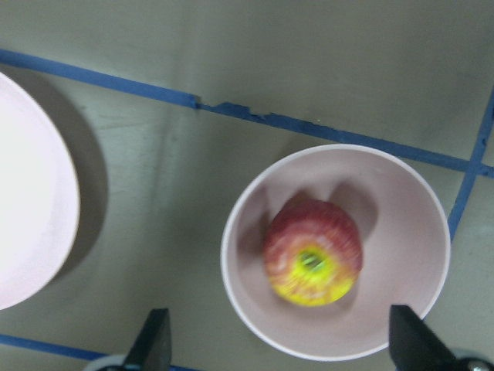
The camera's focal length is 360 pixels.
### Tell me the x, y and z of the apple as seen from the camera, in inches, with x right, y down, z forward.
(1.7, 1.7, 9.6)

